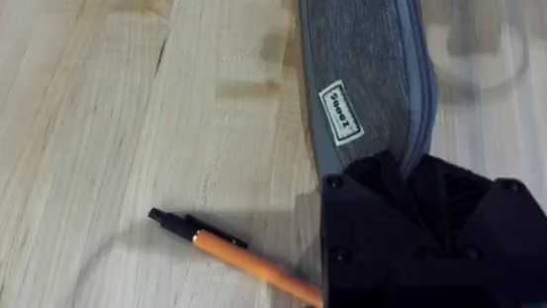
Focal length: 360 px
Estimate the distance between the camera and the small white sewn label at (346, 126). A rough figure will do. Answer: 22 centimeters
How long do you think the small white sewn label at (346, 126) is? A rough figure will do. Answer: 4 centimeters
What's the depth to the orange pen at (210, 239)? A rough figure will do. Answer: 22 centimeters
